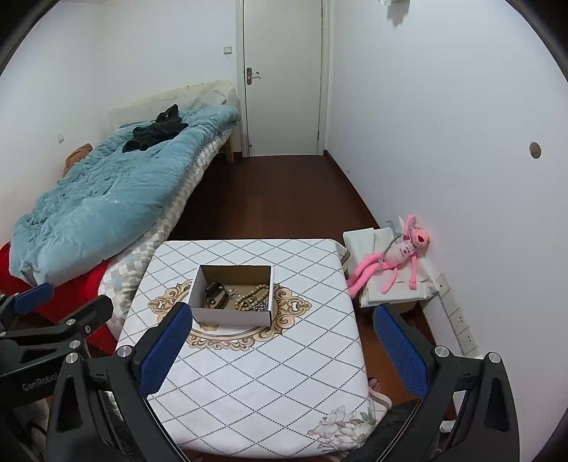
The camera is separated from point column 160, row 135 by 1.280m.
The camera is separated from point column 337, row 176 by 1.971m.
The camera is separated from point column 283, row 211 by 1.537m.
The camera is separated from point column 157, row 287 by 0.516m.
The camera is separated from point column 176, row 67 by 1.500m.
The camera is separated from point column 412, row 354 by 0.068m.
